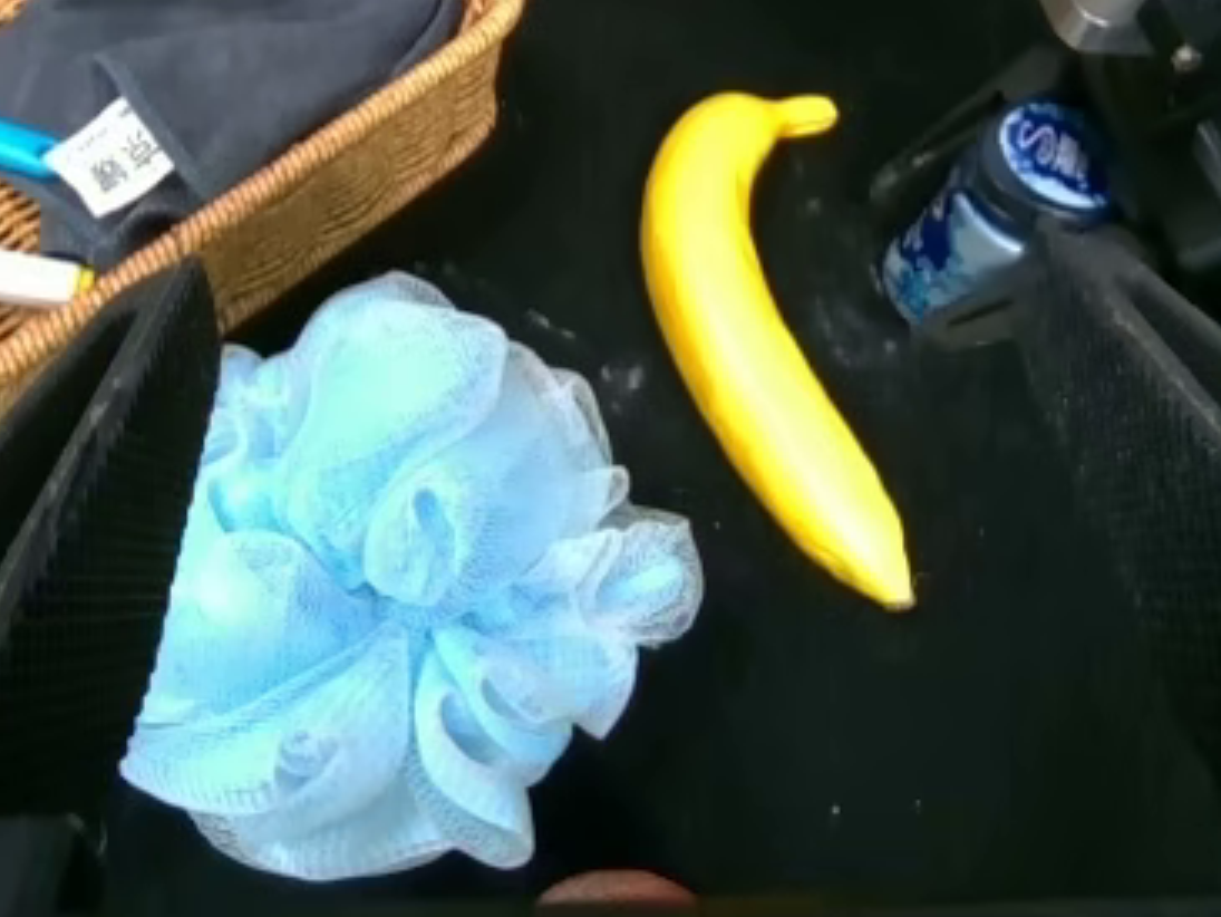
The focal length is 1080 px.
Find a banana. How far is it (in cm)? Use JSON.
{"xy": [784, 433], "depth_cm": 33.0}
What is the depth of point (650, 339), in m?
0.366
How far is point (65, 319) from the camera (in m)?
0.270
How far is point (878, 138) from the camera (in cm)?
41.6
